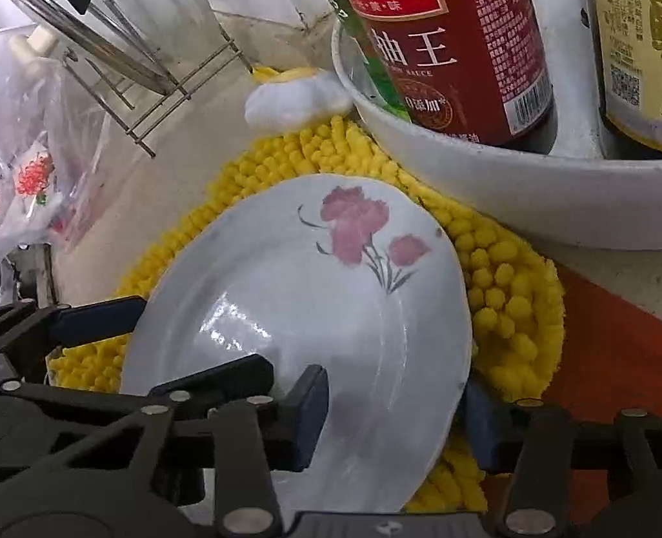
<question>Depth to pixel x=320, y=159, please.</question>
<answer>25 centimeters</answer>
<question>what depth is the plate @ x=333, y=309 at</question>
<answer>18 centimeters</answer>
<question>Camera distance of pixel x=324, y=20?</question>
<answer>31 centimeters</answer>
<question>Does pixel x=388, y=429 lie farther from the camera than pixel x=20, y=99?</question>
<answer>nope</answer>
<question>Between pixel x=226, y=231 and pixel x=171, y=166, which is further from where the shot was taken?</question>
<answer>pixel x=171, y=166</answer>
